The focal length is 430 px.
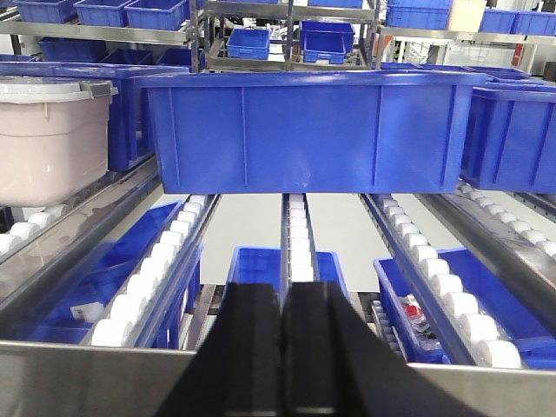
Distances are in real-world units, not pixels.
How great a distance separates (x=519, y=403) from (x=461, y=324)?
0.267 feet

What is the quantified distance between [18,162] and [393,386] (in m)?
0.517

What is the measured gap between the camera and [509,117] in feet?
2.204

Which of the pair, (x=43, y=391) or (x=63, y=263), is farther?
(x=63, y=263)

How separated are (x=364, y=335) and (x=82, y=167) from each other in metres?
0.581

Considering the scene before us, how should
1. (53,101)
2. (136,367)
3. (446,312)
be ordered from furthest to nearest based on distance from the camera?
(53,101), (446,312), (136,367)

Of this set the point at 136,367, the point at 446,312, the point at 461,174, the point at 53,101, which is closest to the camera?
the point at 136,367

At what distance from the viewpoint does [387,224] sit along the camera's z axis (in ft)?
2.078

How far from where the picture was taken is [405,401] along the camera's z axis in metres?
0.068

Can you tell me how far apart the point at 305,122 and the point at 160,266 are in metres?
0.289

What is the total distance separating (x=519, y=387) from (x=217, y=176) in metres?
0.456

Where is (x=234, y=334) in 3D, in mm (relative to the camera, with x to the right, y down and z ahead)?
(-9, 30, 91)

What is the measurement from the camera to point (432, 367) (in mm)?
248

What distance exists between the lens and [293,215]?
2.156 ft

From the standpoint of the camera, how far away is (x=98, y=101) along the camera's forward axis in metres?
0.640

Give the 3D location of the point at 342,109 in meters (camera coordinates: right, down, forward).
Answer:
(0.088, -0.113, 0.577)

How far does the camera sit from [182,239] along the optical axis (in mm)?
528

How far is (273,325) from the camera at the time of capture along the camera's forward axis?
0.310 feet

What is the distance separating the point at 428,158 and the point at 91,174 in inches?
18.94

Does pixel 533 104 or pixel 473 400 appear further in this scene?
pixel 533 104

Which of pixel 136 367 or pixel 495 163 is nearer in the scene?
pixel 136 367

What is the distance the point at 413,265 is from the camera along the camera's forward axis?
1.574 feet

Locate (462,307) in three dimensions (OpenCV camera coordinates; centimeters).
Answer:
(14.9, 9.1, 34.8)
